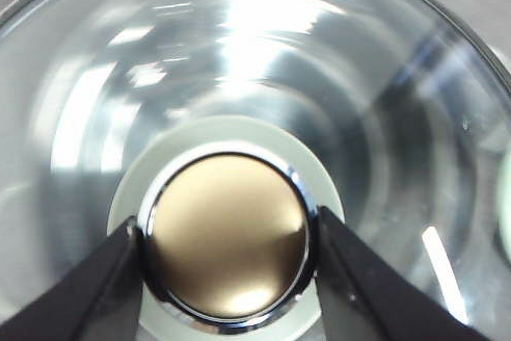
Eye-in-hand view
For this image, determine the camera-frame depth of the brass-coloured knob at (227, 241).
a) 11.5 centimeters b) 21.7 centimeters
a) 11.5 centimeters
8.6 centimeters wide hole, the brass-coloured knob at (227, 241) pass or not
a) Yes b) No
a) Yes
